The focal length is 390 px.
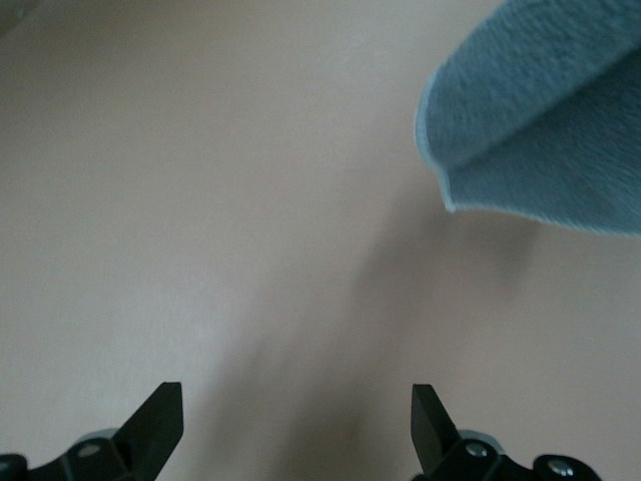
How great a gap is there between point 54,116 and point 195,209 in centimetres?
13.5

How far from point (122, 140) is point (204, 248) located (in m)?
0.113

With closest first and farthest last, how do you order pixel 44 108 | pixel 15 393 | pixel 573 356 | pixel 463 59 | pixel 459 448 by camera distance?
pixel 459 448 < pixel 463 59 < pixel 15 393 < pixel 44 108 < pixel 573 356

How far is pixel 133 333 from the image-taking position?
275 millimetres

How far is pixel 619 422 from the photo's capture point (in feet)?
1.116

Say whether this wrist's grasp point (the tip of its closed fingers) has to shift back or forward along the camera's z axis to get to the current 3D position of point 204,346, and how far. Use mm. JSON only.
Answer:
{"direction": "forward", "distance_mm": 119}

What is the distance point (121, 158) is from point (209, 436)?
22.3 centimetres

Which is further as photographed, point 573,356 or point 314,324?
point 573,356

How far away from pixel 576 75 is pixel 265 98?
0.276 metres

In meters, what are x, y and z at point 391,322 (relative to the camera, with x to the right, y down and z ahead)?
(0.056, 0.064, 0.321)

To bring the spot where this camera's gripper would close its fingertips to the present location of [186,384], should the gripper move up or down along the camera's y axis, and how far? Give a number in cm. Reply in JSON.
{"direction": "down", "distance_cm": 3.6}

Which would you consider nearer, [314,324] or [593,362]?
[314,324]

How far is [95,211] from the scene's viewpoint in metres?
0.294

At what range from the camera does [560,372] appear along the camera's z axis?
0.342 m

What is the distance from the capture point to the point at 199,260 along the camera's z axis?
0.301 m

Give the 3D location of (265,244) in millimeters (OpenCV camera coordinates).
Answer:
(-47, -1, 317)

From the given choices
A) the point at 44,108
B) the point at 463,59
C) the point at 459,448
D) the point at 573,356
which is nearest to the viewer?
the point at 459,448

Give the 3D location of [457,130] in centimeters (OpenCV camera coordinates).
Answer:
(5.7, -4.9, 16.5)

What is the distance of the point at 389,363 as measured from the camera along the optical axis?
31.0 centimetres

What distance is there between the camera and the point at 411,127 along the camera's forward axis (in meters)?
0.386

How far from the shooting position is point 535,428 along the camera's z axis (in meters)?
0.321

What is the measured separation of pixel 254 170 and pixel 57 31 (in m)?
0.207

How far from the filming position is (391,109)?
1.273 feet

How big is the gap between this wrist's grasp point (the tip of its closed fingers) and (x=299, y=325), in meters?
0.139

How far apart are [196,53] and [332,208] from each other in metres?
0.192

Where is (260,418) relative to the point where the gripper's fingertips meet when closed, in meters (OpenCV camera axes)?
(-0.035, 0.062, 0.113)
